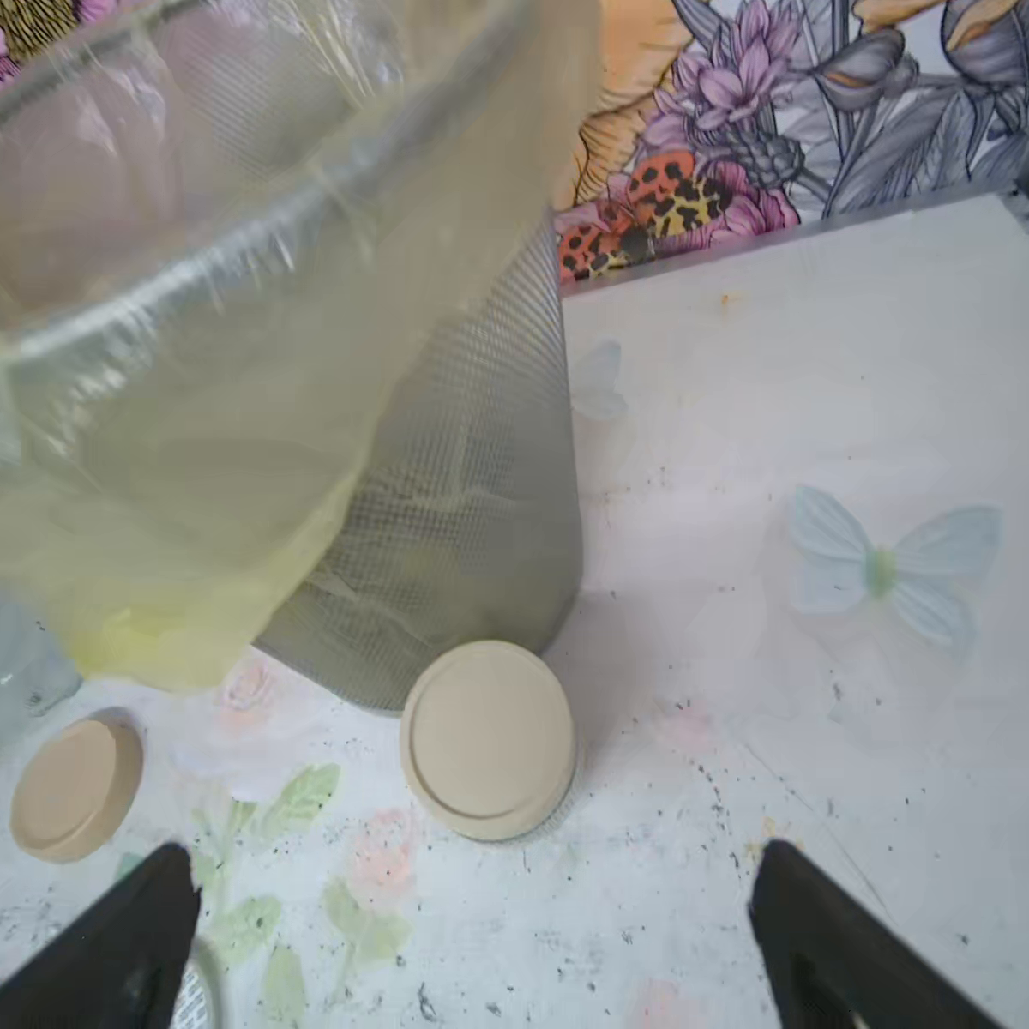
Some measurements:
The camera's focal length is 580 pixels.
the tan lid at (490,748)_width (cm) = 8
